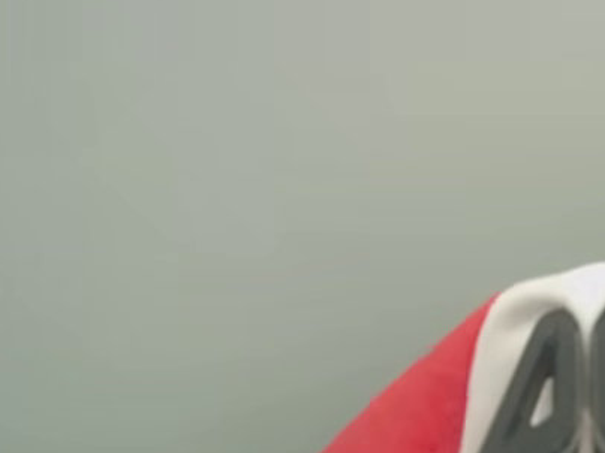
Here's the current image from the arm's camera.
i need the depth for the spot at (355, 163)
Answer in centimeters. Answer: Roughly 62.4 cm.
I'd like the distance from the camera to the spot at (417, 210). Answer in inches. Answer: Roughly 25.2 in.
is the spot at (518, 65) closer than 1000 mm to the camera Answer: Yes.
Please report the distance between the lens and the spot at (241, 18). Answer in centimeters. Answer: Roughly 57.1 cm.
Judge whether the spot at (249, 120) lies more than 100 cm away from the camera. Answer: No.
